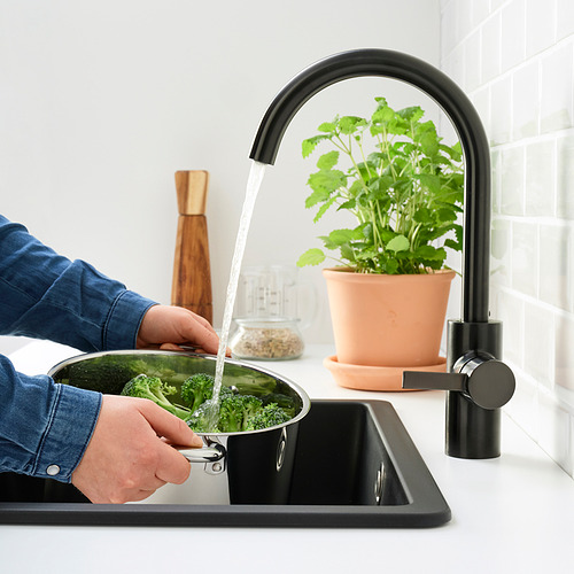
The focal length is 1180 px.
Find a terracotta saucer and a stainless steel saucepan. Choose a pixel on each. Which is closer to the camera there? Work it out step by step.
Terracotta saucer: pixel (374, 374), depth ≈ 142.1 cm
Stainless steel saucepan: pixel (220, 451), depth ≈ 108.4 cm
Compare the depths: 108.4 < 142.1
Answer: stainless steel saucepan
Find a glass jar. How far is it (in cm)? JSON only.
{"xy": [266, 339], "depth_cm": 164.8}
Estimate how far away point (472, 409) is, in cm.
114.4
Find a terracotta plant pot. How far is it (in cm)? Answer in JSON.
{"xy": [388, 317], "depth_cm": 142.1}
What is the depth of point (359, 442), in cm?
133.0
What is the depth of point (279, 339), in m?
1.648
